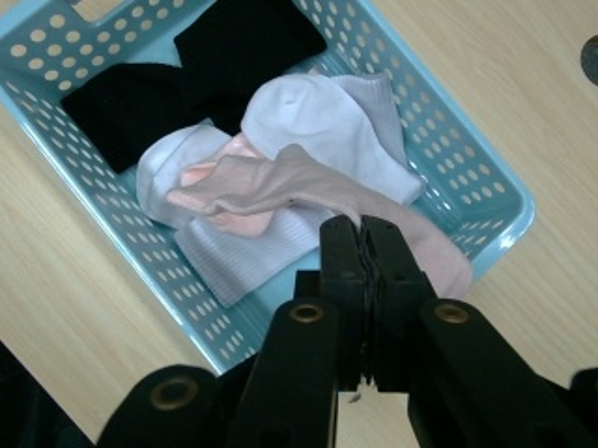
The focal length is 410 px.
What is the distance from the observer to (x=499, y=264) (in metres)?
0.319

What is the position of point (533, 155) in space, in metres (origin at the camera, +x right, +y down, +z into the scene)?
(0.194, -0.057, 0.325)

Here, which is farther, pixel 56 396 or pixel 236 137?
pixel 56 396

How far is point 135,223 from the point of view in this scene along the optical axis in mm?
275

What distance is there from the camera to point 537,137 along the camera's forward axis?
0.326m

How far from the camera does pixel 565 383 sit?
31.2 centimetres

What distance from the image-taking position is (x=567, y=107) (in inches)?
12.92

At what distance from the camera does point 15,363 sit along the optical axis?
0.388 m

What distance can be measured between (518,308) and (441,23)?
0.802 ft

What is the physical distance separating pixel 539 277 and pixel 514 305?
0.101 ft

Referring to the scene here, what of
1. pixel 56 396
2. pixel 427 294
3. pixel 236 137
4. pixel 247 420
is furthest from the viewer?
pixel 56 396

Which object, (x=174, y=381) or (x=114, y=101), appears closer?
(x=174, y=381)

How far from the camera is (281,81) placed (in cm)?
28.8

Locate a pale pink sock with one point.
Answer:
(281,183)

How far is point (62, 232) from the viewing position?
0.320m

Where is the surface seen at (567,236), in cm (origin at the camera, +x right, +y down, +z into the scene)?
(22.0, 1.0, 32.0)

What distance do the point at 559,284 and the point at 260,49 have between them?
0.303 meters

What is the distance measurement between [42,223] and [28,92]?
9.8 centimetres

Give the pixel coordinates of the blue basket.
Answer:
[38, 120]
